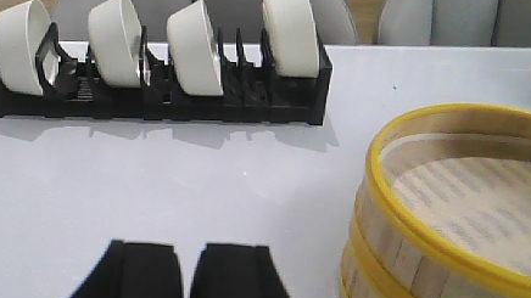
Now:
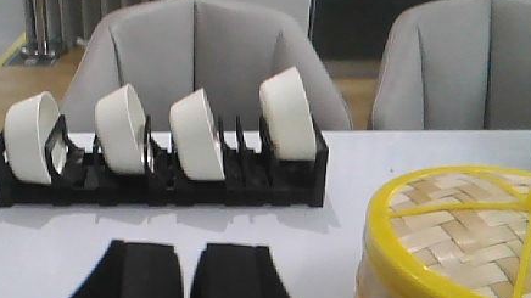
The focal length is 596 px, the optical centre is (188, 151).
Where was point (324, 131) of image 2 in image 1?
[328, 46]
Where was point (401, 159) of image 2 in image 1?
[405, 77]
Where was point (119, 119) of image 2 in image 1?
[114, 30]
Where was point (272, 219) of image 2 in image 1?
[269, 137]
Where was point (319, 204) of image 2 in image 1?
[319, 123]
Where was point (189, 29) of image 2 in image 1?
out of view
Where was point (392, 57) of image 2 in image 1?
out of view
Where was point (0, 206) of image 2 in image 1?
out of view
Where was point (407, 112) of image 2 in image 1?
[414, 24]
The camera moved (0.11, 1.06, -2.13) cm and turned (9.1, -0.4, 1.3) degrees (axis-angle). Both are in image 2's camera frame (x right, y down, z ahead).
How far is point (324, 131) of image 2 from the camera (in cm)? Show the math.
Match in image 1: (328, 46)
Lens distortion: small
Without the rotation = (328, 46) rotated by (-9.1, 0.4, -1.3) degrees = (329, 138)
Shift in y = 138 - 131 = 7 px, too small to triangulate
Estimated depth: about 94.4 cm
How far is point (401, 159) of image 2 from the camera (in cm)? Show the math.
Match in image 1: (405, 77)
Lens distortion: small
Without the rotation = (405, 77) rotated by (-9.1, 0.4, -1.3) degrees = (407, 167)
Shift in y = 167 - 159 = 8 px, too small to triangulate
Estimated depth: about 85.7 cm
